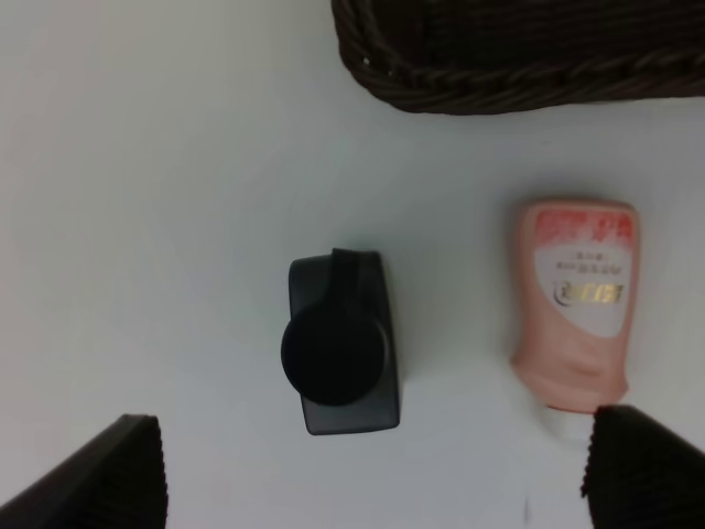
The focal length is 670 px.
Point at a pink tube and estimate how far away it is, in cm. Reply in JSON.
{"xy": [575, 299], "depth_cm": 29.4}
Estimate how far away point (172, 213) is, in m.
0.341
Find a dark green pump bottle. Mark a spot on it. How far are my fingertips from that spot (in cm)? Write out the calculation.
Where the fingertips would meet: pixel (376, 432), depth: about 12.4 cm
Dark green pump bottle: pixel (342, 346), depth: about 19.8 cm
Forward = object depth - fingertip depth = 19.8 - 12.4 = 7.4 cm
Right of the fingertips: about -0.8 cm
Down from the fingertips: about -0.7 cm
Distance = sqrt(forward^2 + right^2 + down^2) = sqrt(7.4^2 + (-0.8)^2 + (-0.7)^2) = 7.5 cm
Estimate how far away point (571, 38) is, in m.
0.324
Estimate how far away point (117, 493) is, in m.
0.102
